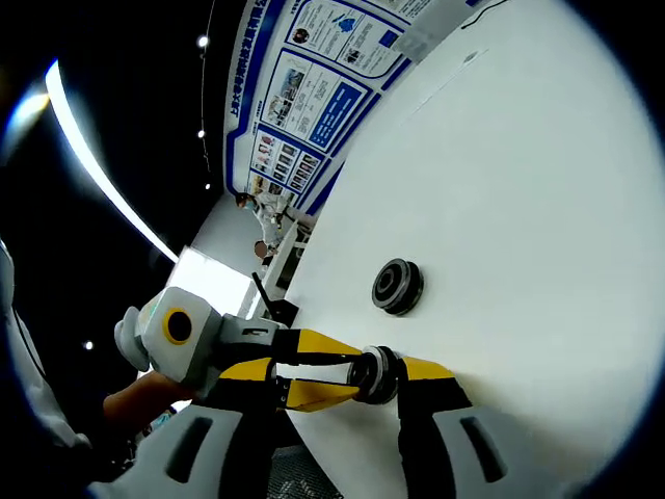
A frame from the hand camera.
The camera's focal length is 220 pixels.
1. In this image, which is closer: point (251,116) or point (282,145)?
point (251,116)
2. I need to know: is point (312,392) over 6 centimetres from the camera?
yes
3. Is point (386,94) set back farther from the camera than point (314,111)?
no
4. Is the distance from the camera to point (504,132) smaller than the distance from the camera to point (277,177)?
yes
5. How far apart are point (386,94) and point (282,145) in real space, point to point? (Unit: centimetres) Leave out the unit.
161
